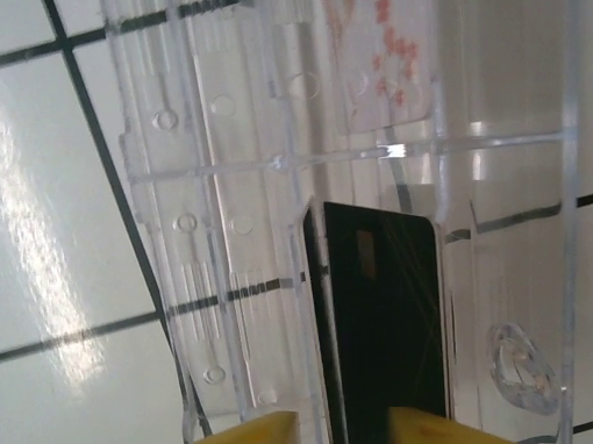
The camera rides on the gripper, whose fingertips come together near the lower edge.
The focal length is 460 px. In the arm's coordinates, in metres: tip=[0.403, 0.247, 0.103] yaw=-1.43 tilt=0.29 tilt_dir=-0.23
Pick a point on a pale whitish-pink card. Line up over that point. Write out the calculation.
Pale whitish-pink card: at (377, 16)
Where the gripper would land: (342, 432)
Gap right in the image ~ 0.024 m
Gap up in the image ~ 0.104 m
Image right, in the arm's axes = (cos(yaw), sin(yaw)) = (cos(-1.43), sin(-1.43)) = (0.140, -0.990)
Image up, in the arm's axes = (-sin(yaw), cos(yaw)) = (0.990, 0.140)
Move = gap right * image right + gap up * image up = 0.024 * (0.140, -0.990) + 0.104 * (0.990, 0.140) = (0.106, -0.009) m
Target = tip + move = (0.403, 0.247) + (0.106, -0.009) = (0.509, 0.238) m
Length of the move = sqrt(0.106**2 + (-0.009)**2) = 0.106 m
Already lined up (within 0.02 m)? 0.106 >= 0.02, so no
